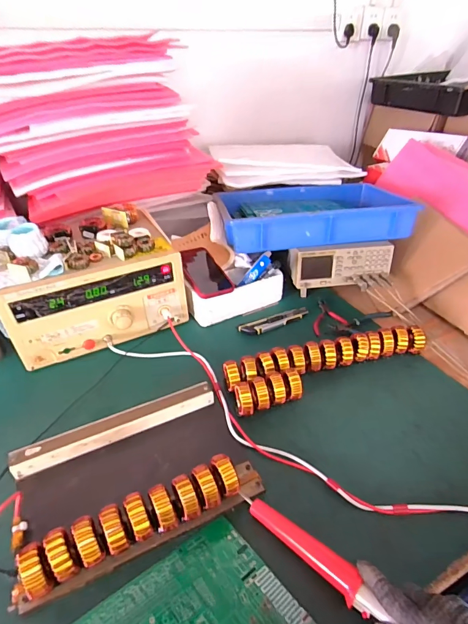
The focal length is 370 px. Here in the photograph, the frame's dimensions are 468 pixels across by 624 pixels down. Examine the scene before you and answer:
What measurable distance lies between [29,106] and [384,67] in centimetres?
118.1

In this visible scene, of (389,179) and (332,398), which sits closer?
(332,398)

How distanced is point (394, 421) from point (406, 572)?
217 millimetres

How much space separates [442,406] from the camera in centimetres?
59.9

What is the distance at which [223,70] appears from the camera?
4.229 feet

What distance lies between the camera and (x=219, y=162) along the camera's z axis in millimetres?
944

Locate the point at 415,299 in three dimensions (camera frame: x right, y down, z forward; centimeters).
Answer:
(38.8, -2.5, 78.0)

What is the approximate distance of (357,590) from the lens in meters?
0.365

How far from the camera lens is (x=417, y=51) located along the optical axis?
4.507ft

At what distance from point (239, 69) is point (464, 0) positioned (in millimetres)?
825

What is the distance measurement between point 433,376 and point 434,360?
0.043 metres

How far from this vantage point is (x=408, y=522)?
1.507 ft

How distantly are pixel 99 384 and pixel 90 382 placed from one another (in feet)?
0.061

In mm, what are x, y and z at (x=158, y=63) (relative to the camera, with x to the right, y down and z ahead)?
(-152, -502, 786)

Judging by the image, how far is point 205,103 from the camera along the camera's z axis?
1.355m

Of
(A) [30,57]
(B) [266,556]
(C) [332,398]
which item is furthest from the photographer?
(A) [30,57]

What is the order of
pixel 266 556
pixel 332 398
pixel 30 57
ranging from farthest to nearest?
pixel 30 57 → pixel 332 398 → pixel 266 556

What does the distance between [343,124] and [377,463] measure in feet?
4.135

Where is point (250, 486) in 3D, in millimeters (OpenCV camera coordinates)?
(23, 234, 485)

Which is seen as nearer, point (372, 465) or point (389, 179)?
point (372, 465)

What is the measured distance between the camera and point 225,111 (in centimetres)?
137.3

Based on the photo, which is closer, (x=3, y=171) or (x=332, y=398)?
(x=332, y=398)

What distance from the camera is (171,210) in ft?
3.402
